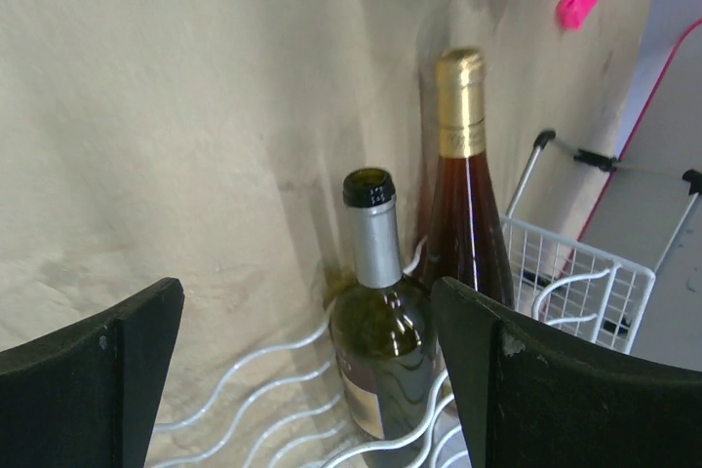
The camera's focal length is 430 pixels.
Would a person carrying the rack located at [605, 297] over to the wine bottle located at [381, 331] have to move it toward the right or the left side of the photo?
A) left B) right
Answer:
A)
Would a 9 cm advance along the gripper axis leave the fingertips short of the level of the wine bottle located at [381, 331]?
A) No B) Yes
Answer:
A)
